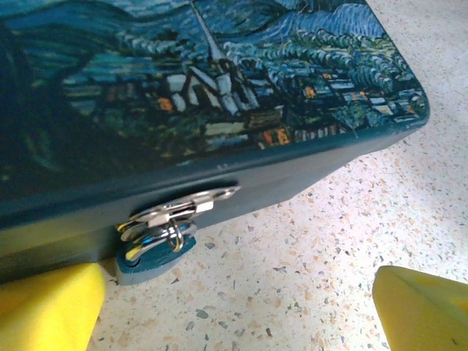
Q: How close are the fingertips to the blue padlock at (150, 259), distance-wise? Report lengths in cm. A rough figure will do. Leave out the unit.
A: 3
